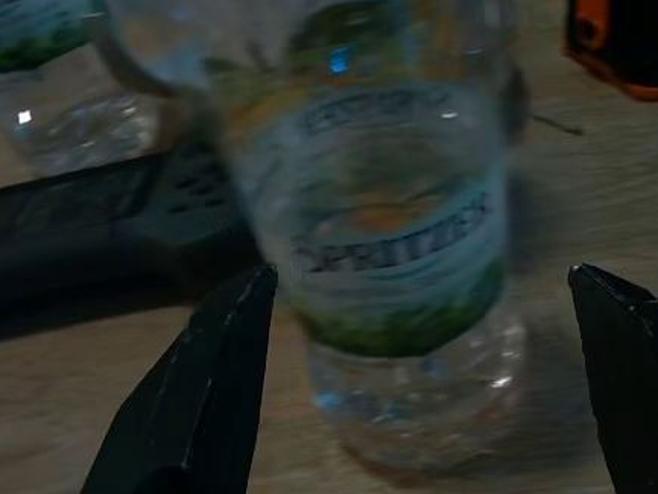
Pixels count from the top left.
the bottle at (388,248) distance from lens - 12.3cm
pixel (335,389) camera depth - 16.4cm
pixel (215,330) camera depth - 8.7cm
pixel (479,294) distance from lens - 13.8cm
